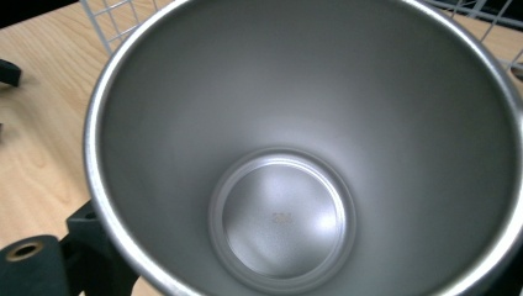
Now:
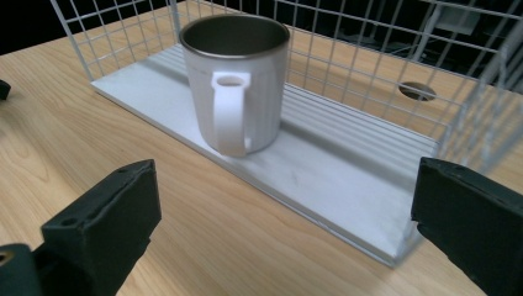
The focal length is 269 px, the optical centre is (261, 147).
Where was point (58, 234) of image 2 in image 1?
on the gripper
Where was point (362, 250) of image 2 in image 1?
out of view
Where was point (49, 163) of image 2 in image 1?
[70, 176]
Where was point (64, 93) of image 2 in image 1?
[83, 76]
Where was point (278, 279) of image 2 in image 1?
out of view
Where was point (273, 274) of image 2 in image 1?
out of view
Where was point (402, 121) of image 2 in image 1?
out of view
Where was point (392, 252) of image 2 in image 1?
out of view
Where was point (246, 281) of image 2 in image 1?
out of view
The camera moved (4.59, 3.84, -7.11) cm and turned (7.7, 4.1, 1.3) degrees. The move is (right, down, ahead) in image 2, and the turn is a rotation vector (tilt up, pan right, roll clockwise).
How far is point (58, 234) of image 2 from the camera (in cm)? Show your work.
In image 1: it moves with the camera, so can't triangulate
Depth by eye ≈ 5.4 cm
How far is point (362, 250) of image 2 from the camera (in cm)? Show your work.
In image 1: out of view, so can't triangulate
Depth by eye ≈ 20.6 cm
